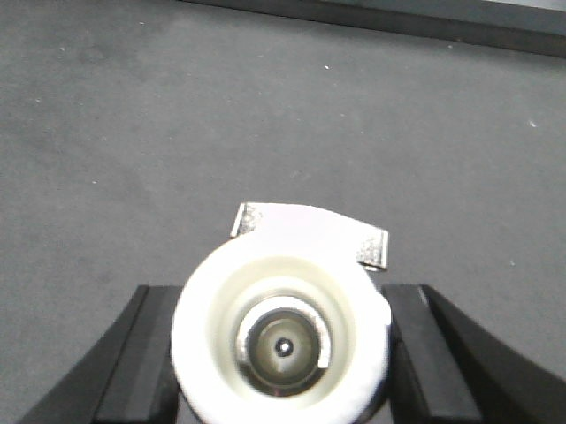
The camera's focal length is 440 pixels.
the white round collar located at (212, 300) depth from viewpoint	10.1 cm
the spot at pixel (26, 301) depth from viewpoint	44.5 cm
the spot at pixel (204, 370) depth from viewpoint	8.9 cm
